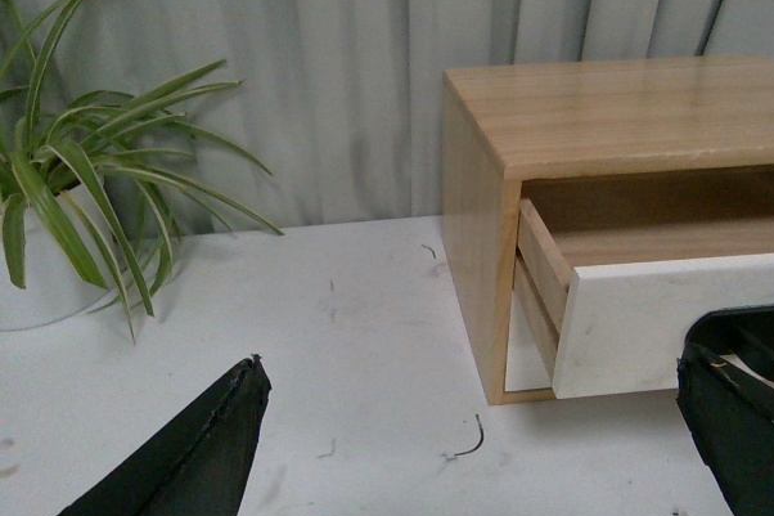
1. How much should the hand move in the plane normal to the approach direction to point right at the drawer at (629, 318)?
9.4 centimetres right, 8.3 centimetres down
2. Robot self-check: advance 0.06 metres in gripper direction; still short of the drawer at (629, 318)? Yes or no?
Yes
